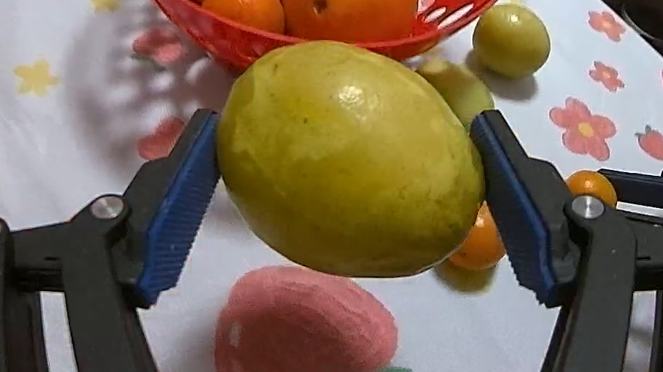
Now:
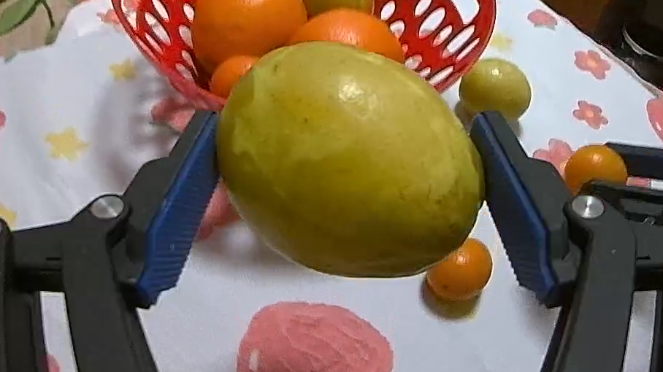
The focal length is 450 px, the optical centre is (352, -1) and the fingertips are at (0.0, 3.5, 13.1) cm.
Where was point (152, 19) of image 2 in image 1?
out of view
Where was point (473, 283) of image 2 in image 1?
[490, 252]
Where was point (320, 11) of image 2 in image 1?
out of view
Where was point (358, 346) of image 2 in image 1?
[358, 320]
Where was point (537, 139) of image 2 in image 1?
[554, 97]
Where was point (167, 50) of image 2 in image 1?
out of view
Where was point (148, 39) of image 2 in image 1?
out of view
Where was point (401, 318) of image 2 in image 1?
[407, 288]
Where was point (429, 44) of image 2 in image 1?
out of view
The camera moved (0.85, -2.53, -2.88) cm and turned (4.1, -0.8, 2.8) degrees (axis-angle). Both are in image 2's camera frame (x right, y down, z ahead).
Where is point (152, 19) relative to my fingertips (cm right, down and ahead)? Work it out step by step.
Match in image 1: out of view, so can't triangulate
Depth by eye ≈ 29.8 cm
Right of the camera ≈ -14.2 cm
Down from the camera ≈ 1.4 cm
From the fingertips = (right, down, depth) - fingertips = (-14.2, 1.4, 29.8) - (0.0, 3.5, 13.1) = (-14.2, -2.1, 16.7) cm
If I closed now, would that point be between the fingertips? no
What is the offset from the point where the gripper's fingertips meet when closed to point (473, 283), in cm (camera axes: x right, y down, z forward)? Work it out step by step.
Match in image 1: (490, 252)
Lens distortion: large, but it has little effect on this depth
Without the rotation = (490, 252) rotated by (-4.1, 0.8, -2.8) degrees = (517, 290)
Shift in x = 517 - 473 = 44 px
Pixels from centre = 517 - 352 = 165 px
Depth = (focal length · move right - pixels from centre · move ahead) / shift = (450 · 0.85 - 165 · (-2.88)) / 44 = (382.5 - (-475.2)) / 44 = 857.7 / 44 = 19.5 cm
Right of the camera ≈ 6.4 cm
Down from the camera ≈ 14.9 cm
From the fingertips = (right, down, depth) - fingertips = (6.4, 14.9, 19.5) - (0.0, 3.5, 13.1) = (6.4, 11.4, 6.4) cm
If I closed now, would that point be between the fingertips? no
